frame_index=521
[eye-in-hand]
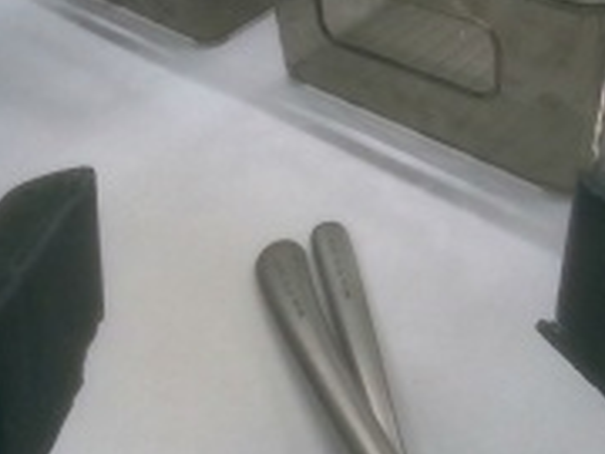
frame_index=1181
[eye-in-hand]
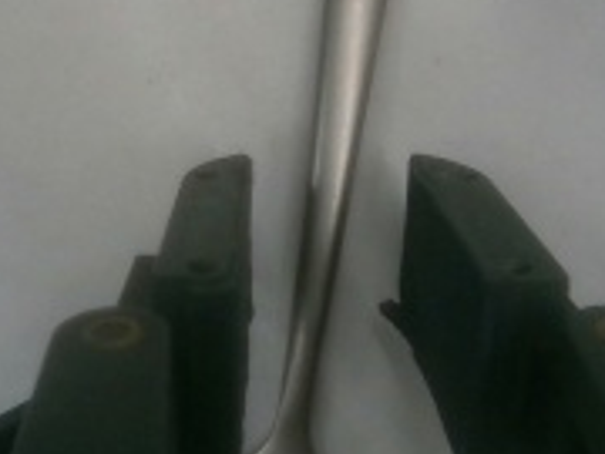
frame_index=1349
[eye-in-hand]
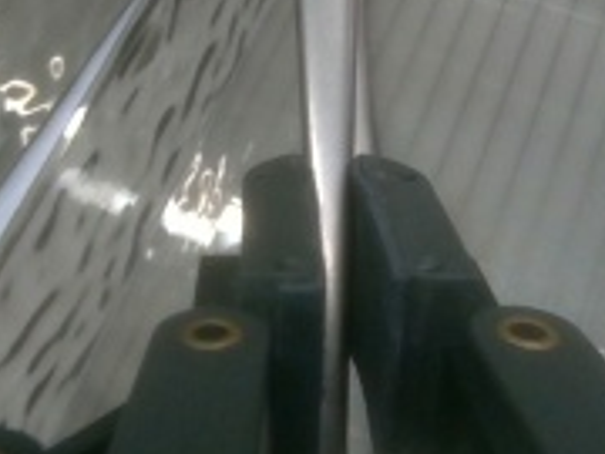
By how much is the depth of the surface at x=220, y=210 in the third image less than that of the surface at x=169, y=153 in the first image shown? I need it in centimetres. 9.4 centimeters.
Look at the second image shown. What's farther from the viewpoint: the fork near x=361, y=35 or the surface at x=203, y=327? The fork near x=361, y=35.
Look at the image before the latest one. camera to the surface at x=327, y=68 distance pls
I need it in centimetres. 11.6 centimeters.
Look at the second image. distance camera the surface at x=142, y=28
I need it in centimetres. 11.7 centimeters.
